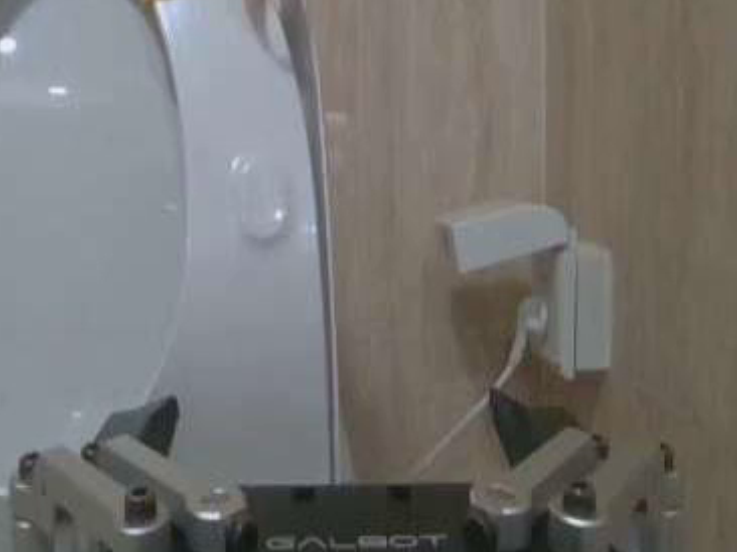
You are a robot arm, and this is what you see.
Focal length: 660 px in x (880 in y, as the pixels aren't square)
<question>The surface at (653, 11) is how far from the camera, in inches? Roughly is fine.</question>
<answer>around 22 in</answer>
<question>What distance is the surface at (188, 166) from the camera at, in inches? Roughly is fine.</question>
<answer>around 15 in</answer>
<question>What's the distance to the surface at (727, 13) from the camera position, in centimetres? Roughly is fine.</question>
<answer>around 47 cm</answer>
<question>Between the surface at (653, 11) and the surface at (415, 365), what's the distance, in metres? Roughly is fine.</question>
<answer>around 0.34 m</answer>
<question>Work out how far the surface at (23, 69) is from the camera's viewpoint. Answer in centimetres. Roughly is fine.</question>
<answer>around 44 cm</answer>
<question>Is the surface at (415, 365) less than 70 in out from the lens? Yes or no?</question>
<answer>yes</answer>
